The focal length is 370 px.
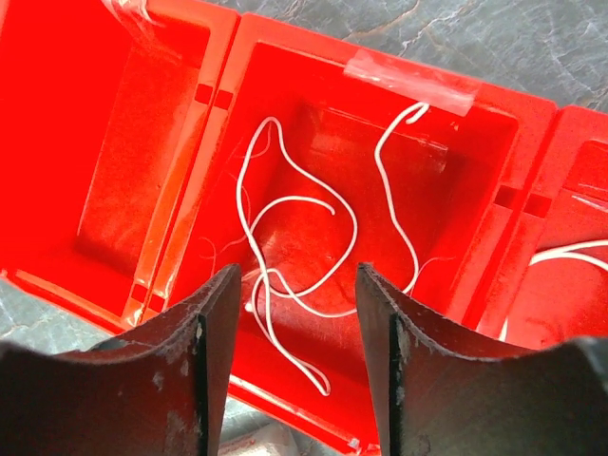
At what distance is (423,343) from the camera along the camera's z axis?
2.90 inches

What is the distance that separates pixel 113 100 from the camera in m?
0.24

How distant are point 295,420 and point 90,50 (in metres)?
0.23

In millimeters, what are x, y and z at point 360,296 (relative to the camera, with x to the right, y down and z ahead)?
(22, 26, 140)

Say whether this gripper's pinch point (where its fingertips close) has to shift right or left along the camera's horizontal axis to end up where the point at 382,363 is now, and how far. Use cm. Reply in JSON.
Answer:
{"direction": "right", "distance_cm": 2.5}

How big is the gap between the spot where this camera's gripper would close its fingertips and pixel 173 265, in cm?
5.2

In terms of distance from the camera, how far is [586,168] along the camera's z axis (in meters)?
0.14

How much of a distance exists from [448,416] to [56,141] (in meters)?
0.24

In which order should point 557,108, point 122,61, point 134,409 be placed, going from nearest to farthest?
point 134,409 → point 557,108 → point 122,61

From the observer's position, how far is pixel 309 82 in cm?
15.7

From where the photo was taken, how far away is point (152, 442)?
2.64 inches

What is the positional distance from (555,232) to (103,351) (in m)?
0.21

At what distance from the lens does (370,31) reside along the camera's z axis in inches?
8.24

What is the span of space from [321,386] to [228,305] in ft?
0.35

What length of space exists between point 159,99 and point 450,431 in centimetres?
23.9

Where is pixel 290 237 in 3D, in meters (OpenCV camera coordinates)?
(-0.007, 0.006, 0.221)

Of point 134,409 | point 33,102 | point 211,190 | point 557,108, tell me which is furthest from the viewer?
point 33,102

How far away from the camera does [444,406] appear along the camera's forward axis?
6.1cm

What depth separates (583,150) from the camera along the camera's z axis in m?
0.12

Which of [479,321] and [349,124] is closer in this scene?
[479,321]

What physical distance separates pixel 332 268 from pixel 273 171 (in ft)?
0.21

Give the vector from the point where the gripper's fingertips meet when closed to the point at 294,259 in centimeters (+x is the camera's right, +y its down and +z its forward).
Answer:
(-0.2, 0.0, 7.2)

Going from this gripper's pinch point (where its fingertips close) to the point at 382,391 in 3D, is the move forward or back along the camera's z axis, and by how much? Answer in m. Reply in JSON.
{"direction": "back", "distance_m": 0.044}

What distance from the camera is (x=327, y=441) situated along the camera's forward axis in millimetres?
180

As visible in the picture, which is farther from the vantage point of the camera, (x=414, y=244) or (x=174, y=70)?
(x=174, y=70)

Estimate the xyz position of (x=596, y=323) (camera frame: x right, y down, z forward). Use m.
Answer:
(0.150, 0.049, 0.188)

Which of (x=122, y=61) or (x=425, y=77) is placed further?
(x=122, y=61)
